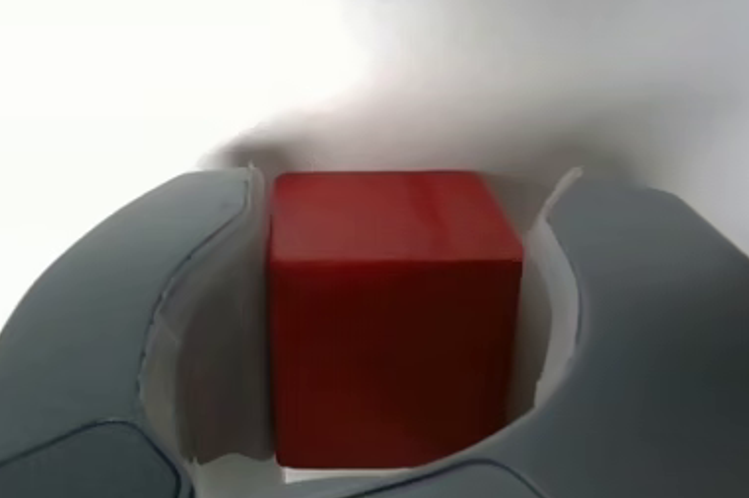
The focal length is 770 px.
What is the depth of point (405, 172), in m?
0.15
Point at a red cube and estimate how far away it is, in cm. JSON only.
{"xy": [395, 266], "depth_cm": 11.2}
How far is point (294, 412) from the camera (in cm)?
12.2
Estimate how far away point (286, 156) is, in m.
0.15
